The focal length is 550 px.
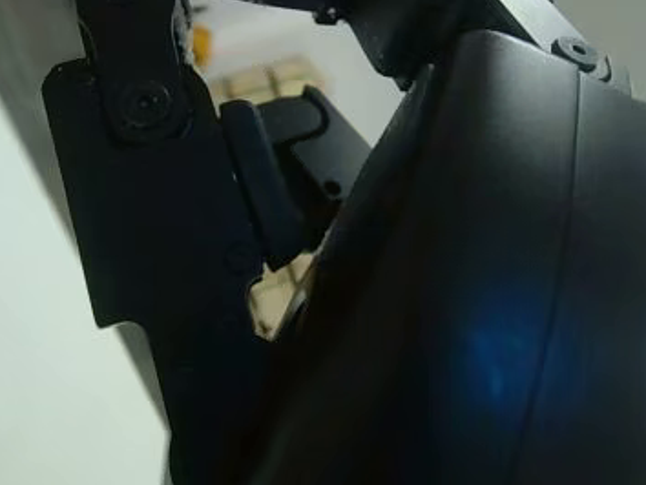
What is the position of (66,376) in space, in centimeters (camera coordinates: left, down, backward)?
(24.2, 12.5, -52.7)

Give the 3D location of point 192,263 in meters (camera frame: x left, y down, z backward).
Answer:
(0.017, 0.003, -0.072)

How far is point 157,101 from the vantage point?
7.3 cm

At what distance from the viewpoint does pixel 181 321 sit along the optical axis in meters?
0.07

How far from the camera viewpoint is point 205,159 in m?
0.07

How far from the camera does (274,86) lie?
144.79 inches

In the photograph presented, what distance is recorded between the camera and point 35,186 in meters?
0.57

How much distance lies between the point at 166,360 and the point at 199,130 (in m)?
0.03

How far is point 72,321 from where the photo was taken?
1.883 ft

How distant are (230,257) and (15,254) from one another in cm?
49.2

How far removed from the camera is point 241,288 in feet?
0.24

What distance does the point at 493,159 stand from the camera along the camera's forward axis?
0.06m

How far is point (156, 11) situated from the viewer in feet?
0.24

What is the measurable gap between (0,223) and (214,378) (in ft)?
1.61

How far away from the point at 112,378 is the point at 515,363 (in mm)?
658

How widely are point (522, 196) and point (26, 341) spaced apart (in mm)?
500

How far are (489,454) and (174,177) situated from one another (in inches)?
1.91

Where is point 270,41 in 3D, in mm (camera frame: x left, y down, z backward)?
(361, -1406, -3665)
